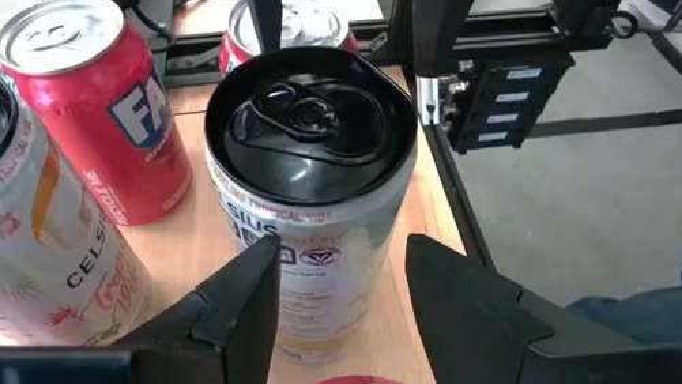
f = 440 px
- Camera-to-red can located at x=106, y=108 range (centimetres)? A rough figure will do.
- Roughly 19 cm.
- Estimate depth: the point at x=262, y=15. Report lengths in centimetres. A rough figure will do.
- 13 cm or so.
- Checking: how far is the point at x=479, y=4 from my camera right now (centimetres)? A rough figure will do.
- I'd say 216 cm.
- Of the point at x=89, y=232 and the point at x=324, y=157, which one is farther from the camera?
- It's the point at x=89, y=232.
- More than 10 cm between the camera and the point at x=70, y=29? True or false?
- True
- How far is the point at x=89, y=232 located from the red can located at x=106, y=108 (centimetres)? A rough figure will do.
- Close to 7 cm.
